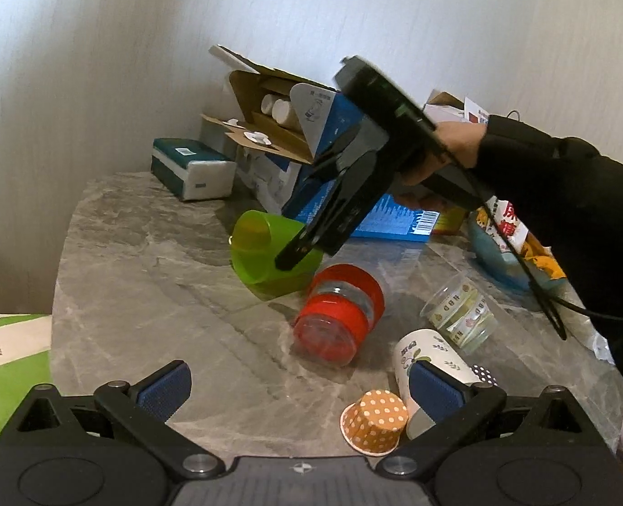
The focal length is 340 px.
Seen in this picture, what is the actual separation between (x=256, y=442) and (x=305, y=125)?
1.105 feet

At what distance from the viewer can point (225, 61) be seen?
1.694ft

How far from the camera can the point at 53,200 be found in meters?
0.474

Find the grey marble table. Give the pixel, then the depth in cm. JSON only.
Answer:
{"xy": [141, 255], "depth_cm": 33.0}

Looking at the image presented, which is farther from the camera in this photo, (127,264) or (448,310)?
(448,310)

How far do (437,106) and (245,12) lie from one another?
1.730ft

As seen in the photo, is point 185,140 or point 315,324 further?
point 185,140

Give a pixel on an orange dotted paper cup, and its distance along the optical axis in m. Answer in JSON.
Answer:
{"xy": [374, 420], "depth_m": 0.204}

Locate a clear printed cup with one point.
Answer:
[463,311]

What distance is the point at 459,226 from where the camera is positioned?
0.705m

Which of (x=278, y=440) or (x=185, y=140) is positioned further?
(x=185, y=140)

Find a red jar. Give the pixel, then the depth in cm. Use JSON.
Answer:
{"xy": [338, 314], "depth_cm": 25.3}

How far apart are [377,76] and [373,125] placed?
0.054 m

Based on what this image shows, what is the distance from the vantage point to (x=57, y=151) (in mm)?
439

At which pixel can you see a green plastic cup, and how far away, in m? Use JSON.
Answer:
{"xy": [270, 255], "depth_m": 0.319}

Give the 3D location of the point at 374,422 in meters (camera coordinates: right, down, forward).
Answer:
(0.043, 0.112, 0.202)

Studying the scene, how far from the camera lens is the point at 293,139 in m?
0.439

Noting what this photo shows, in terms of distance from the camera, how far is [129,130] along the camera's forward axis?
0.497 metres

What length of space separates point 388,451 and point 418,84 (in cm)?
80.9

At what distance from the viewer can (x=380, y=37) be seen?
2.051 feet

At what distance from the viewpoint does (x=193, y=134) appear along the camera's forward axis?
22.23 inches

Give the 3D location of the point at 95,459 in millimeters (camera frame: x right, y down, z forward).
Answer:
(-42, 39, 47)

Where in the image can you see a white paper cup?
(435, 363)
